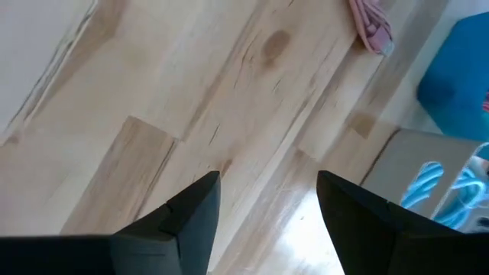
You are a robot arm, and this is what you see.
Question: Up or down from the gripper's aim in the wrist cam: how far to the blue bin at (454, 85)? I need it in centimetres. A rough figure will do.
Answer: up: 2 cm

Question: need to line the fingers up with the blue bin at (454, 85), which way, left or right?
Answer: right

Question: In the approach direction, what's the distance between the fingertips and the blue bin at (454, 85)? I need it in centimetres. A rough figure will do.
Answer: about 16 cm

